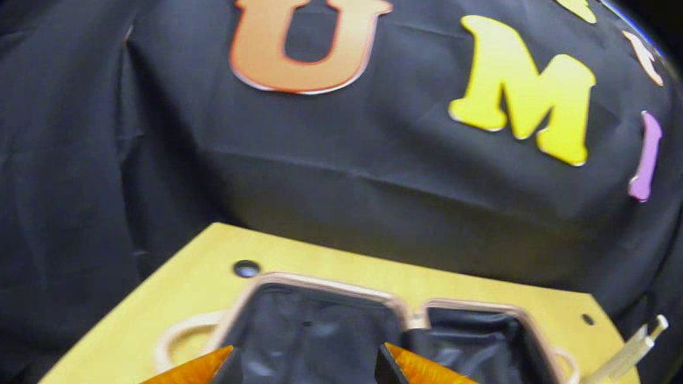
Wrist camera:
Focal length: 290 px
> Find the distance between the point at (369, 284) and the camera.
44.5 cm
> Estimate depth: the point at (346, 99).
45.1 cm
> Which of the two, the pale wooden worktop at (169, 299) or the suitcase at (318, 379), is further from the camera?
the pale wooden worktop
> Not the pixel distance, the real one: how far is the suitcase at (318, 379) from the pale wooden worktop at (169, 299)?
22.9 cm
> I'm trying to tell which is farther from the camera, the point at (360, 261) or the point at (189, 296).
the point at (360, 261)
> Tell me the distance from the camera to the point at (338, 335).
26.1 cm
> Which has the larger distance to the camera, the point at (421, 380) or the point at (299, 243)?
the point at (299, 243)
